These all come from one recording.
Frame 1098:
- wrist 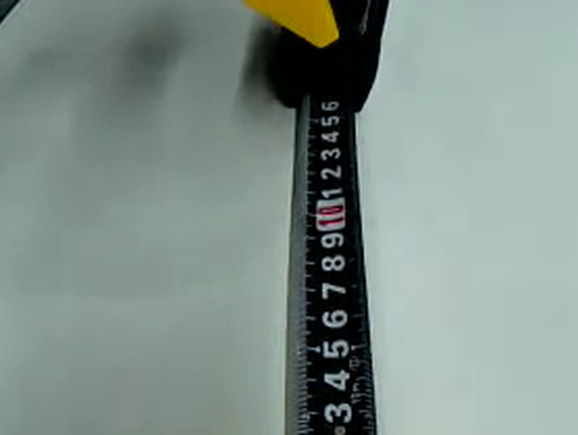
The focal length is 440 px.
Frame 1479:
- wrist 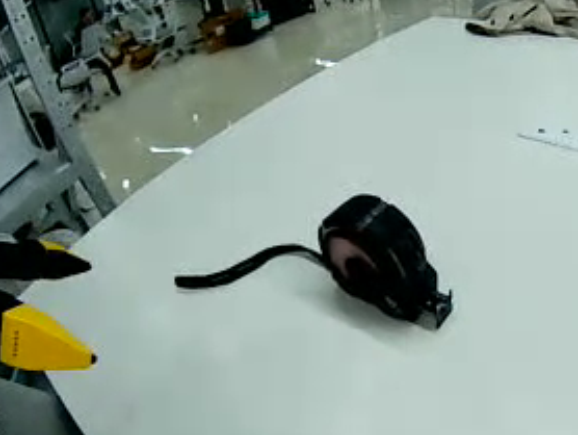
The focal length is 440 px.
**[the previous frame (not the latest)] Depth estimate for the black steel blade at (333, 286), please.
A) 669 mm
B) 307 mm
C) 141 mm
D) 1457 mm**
C

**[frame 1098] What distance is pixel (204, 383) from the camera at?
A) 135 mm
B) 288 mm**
A

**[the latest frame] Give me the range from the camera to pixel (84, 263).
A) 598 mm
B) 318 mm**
B

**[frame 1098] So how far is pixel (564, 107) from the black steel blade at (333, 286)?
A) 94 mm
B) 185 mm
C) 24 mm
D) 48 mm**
B

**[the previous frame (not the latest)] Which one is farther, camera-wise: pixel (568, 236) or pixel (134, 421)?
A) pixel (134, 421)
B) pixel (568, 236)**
B

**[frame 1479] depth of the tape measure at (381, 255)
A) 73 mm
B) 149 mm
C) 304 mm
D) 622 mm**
C

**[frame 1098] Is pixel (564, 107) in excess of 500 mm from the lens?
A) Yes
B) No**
B

